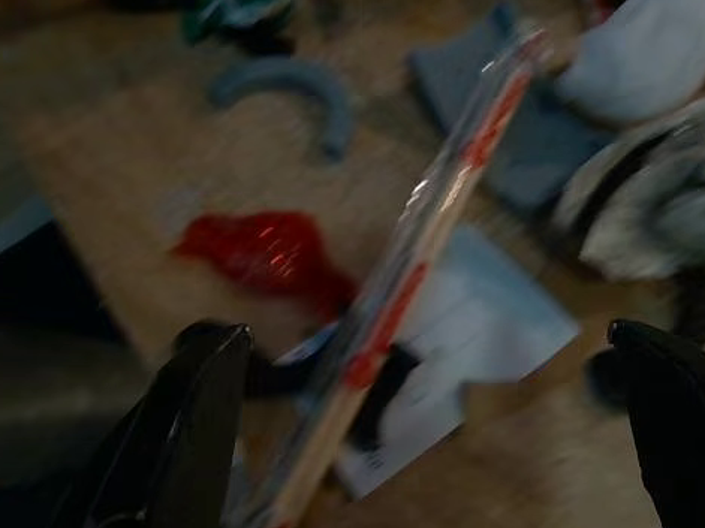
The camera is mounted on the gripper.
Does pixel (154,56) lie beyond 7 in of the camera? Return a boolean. True
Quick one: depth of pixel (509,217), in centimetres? Roughly 21.8 cm.
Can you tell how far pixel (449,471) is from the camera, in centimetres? Roughly 18.0 cm.
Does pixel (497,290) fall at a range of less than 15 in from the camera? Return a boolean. True
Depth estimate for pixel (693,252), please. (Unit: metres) Roughly 0.177 m.
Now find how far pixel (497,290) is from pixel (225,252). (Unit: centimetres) Roughly 9.4 cm.
